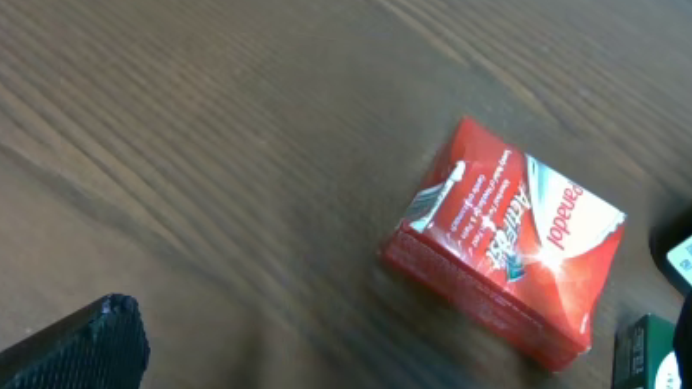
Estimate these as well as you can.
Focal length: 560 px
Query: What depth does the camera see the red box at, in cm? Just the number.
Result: 22.0
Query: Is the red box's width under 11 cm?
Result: Yes.
